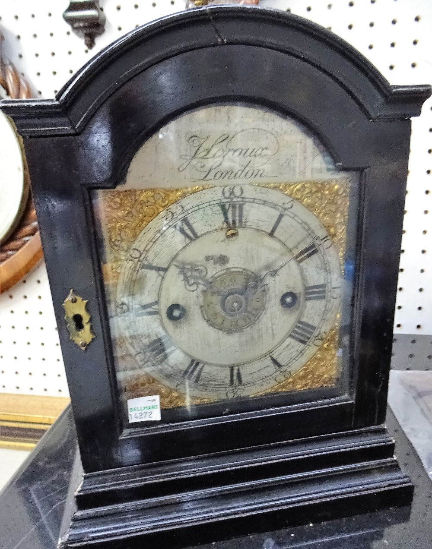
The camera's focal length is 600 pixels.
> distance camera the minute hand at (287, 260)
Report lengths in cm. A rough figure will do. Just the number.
42
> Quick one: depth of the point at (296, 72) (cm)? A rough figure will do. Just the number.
37
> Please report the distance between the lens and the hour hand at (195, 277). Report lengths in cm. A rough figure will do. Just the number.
41
